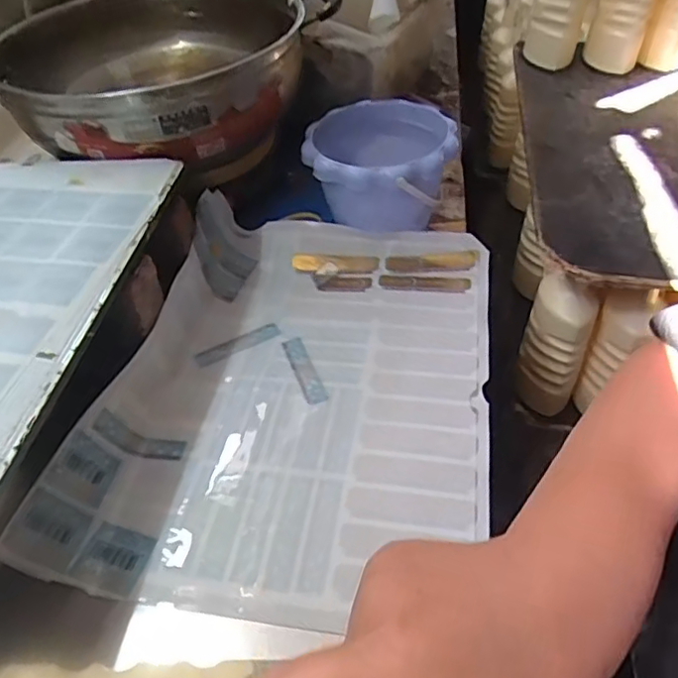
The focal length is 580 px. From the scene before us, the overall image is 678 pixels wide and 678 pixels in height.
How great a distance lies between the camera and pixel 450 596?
8.09 inches

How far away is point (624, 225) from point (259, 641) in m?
0.533

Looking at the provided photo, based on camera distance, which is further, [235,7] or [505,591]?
[235,7]

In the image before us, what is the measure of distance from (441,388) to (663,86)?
70.0 centimetres

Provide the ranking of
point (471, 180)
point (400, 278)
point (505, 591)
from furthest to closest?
1. point (471, 180)
2. point (400, 278)
3. point (505, 591)

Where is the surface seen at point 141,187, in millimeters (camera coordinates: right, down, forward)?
(-175, -134, 520)

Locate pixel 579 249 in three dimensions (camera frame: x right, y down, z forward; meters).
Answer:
(0.242, -0.090, 0.583)

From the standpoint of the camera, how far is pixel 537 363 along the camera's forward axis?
0.748 meters

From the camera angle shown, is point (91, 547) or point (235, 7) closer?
point (91, 547)

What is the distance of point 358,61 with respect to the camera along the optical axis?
2.365 feet

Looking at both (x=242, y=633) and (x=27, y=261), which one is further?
(x=27, y=261)

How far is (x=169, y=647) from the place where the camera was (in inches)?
15.27

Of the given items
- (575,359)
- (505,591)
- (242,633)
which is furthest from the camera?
(575,359)

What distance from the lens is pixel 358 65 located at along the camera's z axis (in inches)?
28.69

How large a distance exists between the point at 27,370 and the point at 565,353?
56.5cm

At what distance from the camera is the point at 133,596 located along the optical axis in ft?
1.356

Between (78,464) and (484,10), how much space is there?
1.678 meters

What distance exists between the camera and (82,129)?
1.766 feet

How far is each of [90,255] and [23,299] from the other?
2.32 inches

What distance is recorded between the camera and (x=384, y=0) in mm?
717

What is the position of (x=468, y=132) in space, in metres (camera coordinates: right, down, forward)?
(0.277, -0.442, 1.240)

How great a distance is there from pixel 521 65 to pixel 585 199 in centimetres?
44.9

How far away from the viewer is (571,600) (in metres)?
0.210
